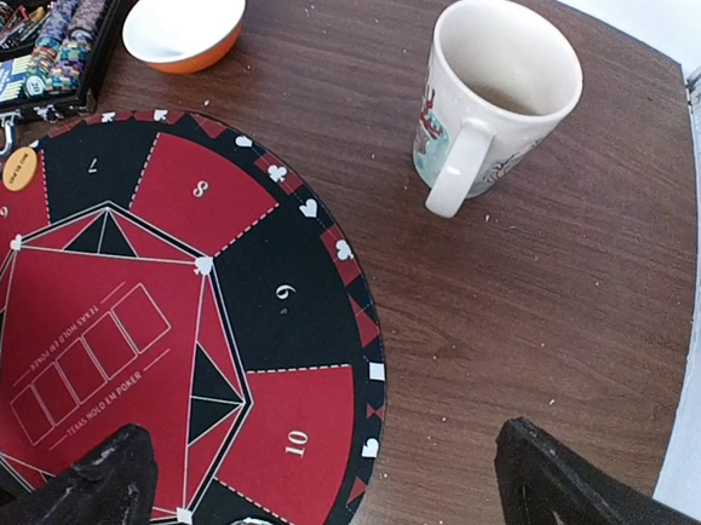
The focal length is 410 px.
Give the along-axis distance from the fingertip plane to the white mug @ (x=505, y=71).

21.9 centimeters

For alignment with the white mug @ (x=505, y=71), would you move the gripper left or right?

right

